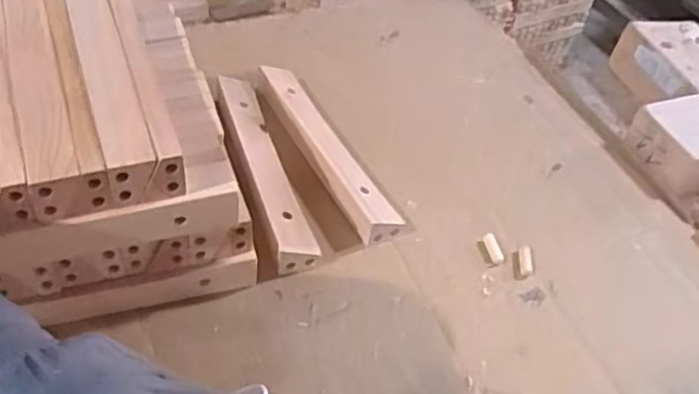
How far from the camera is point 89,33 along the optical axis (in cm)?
53.9

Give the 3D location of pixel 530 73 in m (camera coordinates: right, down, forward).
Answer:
(0.204, -0.140, 0.804)

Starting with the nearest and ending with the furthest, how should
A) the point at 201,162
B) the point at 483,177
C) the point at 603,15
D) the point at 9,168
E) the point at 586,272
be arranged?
the point at 9,168 → the point at 201,162 → the point at 586,272 → the point at 483,177 → the point at 603,15

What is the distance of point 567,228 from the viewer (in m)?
0.664

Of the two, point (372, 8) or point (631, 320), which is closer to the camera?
point (631, 320)

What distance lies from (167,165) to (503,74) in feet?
1.563

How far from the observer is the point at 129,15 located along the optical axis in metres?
0.563

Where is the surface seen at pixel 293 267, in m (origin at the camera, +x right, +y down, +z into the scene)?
(-0.050, 0.063, 0.585)

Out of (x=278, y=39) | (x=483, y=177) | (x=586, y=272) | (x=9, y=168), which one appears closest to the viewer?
(x=9, y=168)

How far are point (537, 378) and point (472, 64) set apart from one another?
40.2cm

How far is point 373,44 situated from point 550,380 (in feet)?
1.543

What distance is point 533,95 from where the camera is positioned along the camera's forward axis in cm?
78.1

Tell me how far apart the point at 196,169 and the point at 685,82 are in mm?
545

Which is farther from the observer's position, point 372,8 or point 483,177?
point 372,8

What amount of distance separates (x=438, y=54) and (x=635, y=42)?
0.710 feet

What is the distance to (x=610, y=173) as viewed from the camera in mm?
718

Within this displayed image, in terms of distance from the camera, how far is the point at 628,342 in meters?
0.579

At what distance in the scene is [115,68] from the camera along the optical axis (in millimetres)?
512

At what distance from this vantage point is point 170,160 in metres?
0.452

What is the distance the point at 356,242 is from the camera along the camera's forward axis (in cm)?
62.5

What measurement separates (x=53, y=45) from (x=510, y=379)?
45.5 centimetres

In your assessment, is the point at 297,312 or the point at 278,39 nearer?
the point at 297,312

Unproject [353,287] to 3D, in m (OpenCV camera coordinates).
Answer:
(0.002, 0.079, 0.582)
